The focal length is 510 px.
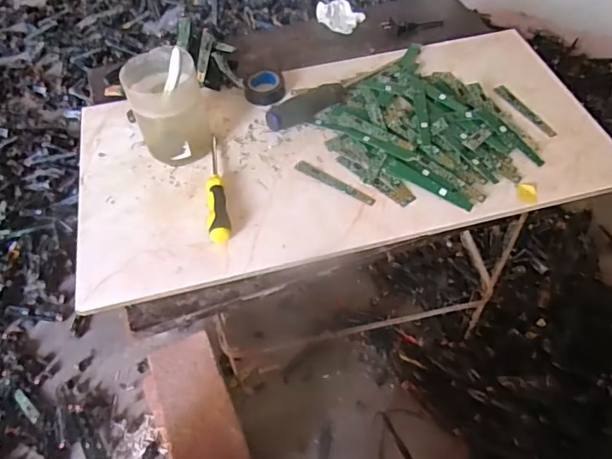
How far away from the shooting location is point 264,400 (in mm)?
855

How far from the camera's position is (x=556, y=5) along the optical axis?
1.180m

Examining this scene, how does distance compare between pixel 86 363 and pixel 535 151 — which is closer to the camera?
pixel 535 151

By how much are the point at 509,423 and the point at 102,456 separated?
61.7 centimetres

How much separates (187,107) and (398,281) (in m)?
0.576

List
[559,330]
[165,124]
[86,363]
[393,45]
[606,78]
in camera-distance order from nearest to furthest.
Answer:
[165,124] → [393,45] → [559,330] → [86,363] → [606,78]

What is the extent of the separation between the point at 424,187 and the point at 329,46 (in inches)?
11.01

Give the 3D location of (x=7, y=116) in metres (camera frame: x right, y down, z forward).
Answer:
(-0.699, -0.265, 1.219)

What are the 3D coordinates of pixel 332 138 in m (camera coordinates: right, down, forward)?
(0.030, -0.103, 0.578)

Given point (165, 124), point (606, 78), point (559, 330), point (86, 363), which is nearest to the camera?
point (165, 124)

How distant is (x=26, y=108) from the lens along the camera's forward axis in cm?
124.3

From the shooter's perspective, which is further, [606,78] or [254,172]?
[606,78]

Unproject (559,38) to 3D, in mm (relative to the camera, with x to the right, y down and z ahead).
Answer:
(608, -458, 1211)

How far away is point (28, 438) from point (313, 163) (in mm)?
644

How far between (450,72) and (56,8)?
4.111 ft

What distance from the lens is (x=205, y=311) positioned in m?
0.477

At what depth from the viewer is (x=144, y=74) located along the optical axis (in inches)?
20.54

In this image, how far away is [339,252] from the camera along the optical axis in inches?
19.64

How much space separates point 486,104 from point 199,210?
1.143 ft

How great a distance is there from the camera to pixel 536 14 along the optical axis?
122.6 centimetres

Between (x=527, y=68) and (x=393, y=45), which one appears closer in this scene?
(x=527, y=68)

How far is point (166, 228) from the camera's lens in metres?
0.517

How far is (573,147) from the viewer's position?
22.05 inches
